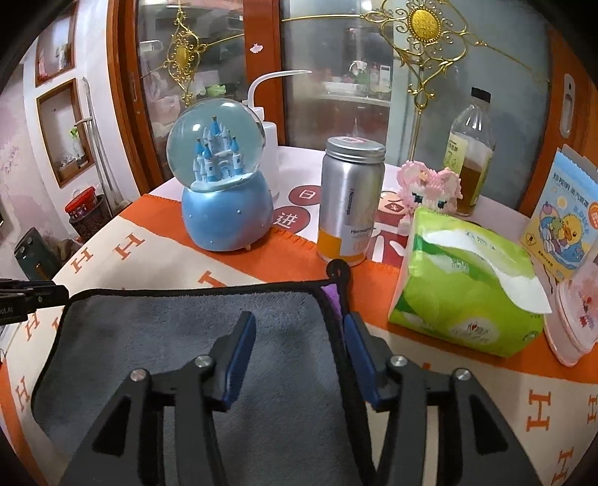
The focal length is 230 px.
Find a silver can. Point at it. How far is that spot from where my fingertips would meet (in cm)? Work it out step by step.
Where the fingertips would meet: pixel (301, 319), depth ≈ 12.9 cm
Silver can: pixel (354, 161), depth ≈ 15.7 cm
Forward = object depth − fingertip depth = 15.7 − 12.9 = 2.8 cm
Right of the fingertips ≈ 3.9 cm
Down from the fingertips ≈ -10.8 cm
Total distance = √(forward² + right² + down²) = √(2.8² + 3.9² + (-10.8)²) = 11.8 cm
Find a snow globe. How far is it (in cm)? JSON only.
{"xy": [215, 145], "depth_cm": 18.4}
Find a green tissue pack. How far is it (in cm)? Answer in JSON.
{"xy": [468, 287], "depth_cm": 12.1}
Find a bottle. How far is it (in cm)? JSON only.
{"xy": [470, 147], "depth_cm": 22.1}
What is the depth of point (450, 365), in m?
0.138
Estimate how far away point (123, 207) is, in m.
1.065
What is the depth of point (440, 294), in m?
0.129
